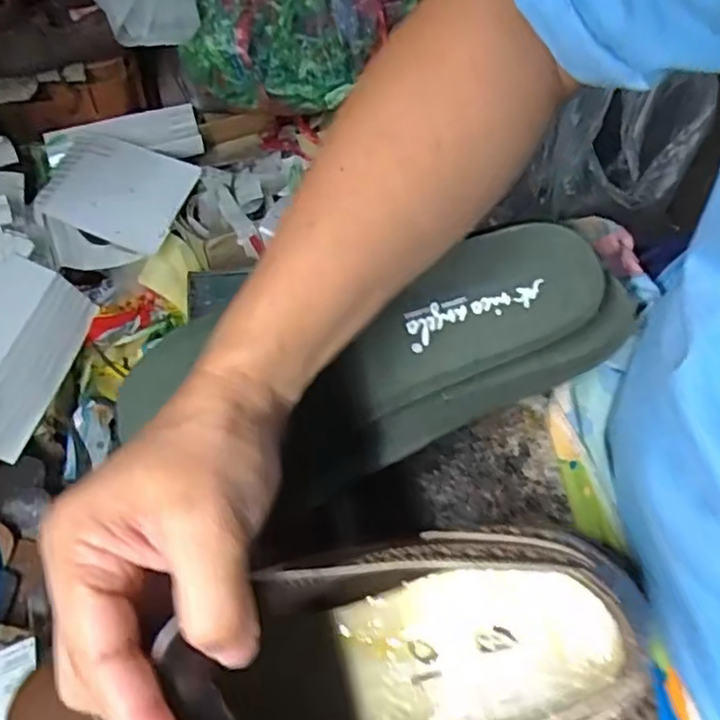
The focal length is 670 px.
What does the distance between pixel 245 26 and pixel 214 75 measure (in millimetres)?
71

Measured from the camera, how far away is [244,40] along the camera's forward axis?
79.2 centimetres

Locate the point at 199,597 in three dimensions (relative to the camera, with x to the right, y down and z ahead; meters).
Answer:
(-0.052, 0.076, 0.218)

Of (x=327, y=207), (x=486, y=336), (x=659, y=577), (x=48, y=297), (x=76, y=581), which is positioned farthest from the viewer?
(x=48, y=297)

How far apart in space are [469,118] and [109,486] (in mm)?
201

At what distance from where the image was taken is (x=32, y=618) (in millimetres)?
738

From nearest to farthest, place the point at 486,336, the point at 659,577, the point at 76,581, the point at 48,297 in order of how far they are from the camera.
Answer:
the point at 76,581 → the point at 659,577 → the point at 486,336 → the point at 48,297

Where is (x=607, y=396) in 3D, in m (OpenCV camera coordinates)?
(0.127, 0.018, 0.355)

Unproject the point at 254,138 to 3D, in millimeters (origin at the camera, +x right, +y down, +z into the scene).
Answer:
(-159, -334, 977)

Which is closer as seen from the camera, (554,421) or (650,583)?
(650,583)

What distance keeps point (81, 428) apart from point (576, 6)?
0.746 m

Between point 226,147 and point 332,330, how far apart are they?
77.3 cm

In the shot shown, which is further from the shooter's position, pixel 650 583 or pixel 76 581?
pixel 650 583

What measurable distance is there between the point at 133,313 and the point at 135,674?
67.5cm

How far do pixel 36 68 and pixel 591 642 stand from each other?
850 millimetres

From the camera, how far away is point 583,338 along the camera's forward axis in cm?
34.3

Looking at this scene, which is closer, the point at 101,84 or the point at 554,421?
the point at 554,421

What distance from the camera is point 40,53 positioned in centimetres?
77.6

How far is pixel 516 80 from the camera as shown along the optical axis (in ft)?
0.907

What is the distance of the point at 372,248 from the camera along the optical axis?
28.3cm

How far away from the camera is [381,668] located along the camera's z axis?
1.032 feet

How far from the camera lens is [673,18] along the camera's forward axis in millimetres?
245

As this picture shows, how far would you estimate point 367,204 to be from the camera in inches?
10.81
